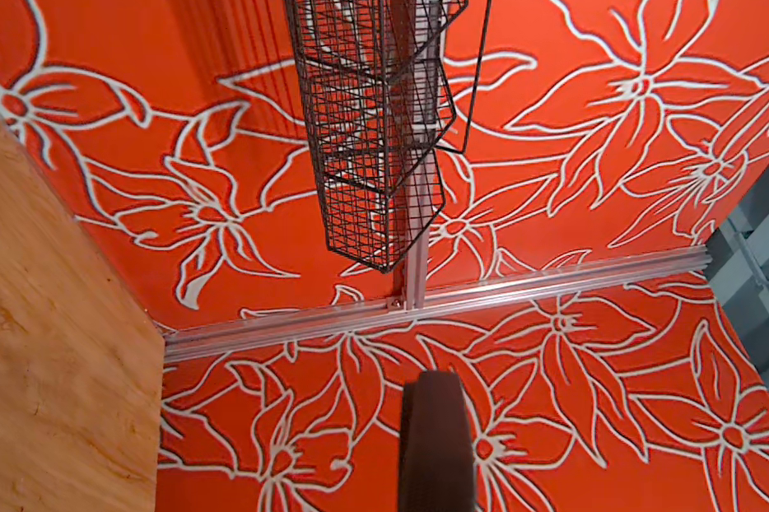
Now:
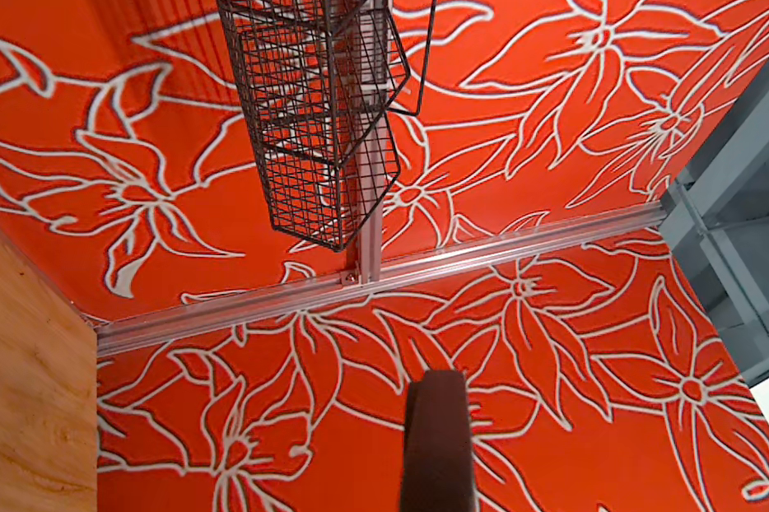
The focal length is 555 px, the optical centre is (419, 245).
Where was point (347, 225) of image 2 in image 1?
[395, 252]
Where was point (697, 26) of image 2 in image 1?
[737, 77]
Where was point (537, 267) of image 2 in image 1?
[578, 304]
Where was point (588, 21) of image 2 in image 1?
[627, 71]
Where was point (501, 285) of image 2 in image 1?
[541, 319]
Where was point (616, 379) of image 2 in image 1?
[654, 420]
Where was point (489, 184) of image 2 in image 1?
[531, 221]
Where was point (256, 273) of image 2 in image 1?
[309, 294]
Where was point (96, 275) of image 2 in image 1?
[169, 286]
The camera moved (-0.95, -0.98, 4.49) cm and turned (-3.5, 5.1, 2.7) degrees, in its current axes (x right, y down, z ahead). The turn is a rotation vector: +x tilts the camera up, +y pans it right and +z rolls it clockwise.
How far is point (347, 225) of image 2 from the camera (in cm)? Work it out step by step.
In image 1: (395, 252)
Lens distortion: small
With the camera's turn undone = (395, 252) rotated by (3.5, -5.1, -2.7) degrees = (345, 220)
Shift in y = 220 - 225 = -5 px, too small to triangulate
Depth ~ 74.9 cm
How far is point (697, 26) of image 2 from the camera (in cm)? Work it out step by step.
In image 1: (737, 77)
Lens distortion: small, but non-square pixels can throw off triangulation
Depth ~ 64.6 cm
